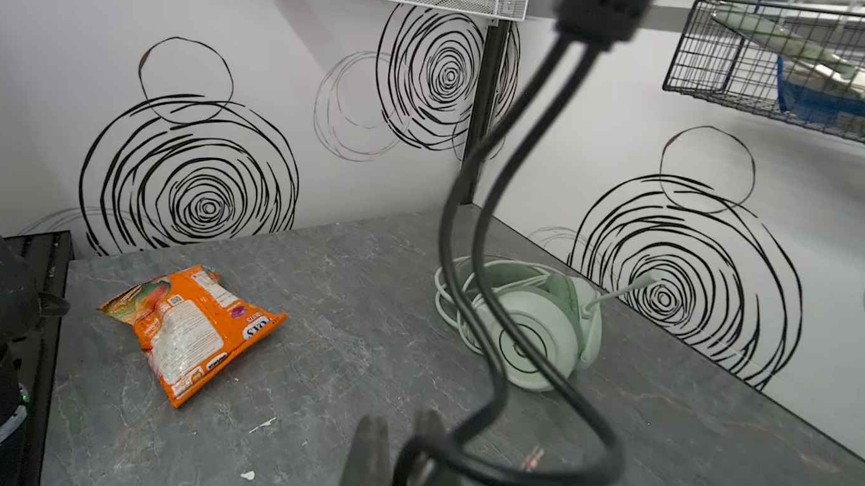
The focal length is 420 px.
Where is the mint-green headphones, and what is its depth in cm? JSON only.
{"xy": [551, 302], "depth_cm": 44.3}
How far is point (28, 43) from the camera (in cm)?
50.9
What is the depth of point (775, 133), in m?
0.532
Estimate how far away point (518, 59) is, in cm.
86.6
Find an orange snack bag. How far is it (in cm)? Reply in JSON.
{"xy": [193, 323], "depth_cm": 42.4}
